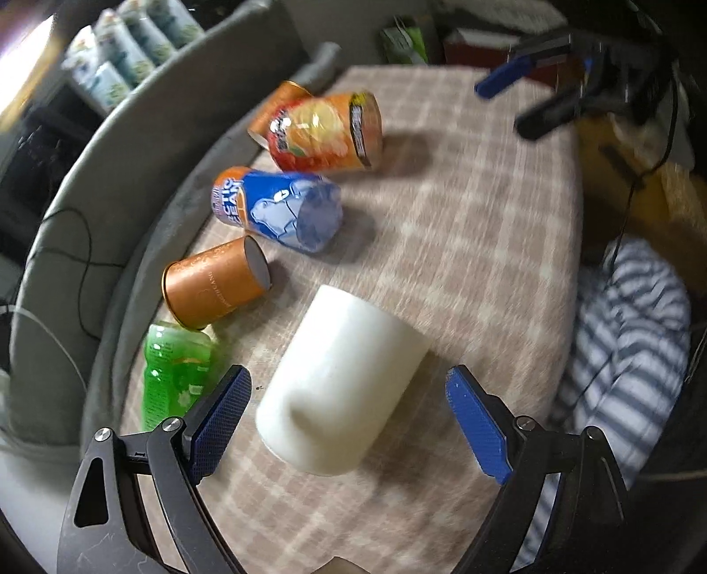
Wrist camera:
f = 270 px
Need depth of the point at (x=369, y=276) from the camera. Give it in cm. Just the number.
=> 21.4
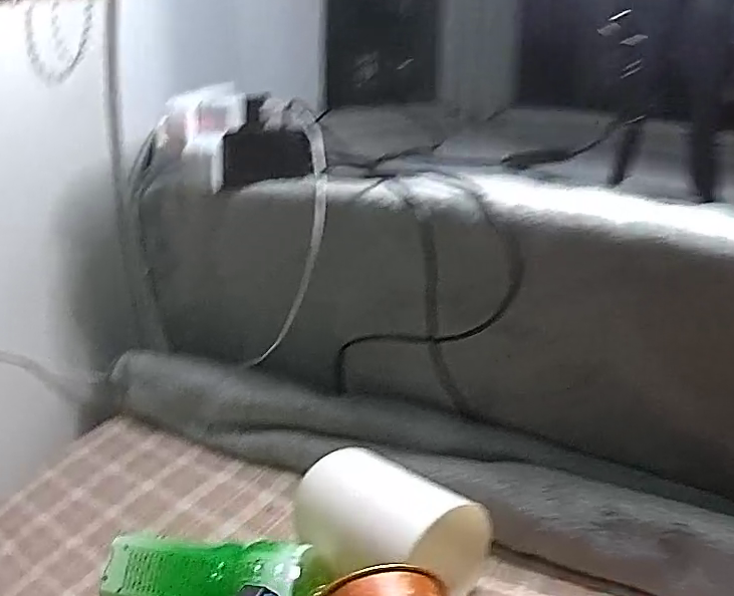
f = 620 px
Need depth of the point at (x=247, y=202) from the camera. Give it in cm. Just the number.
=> 47.1
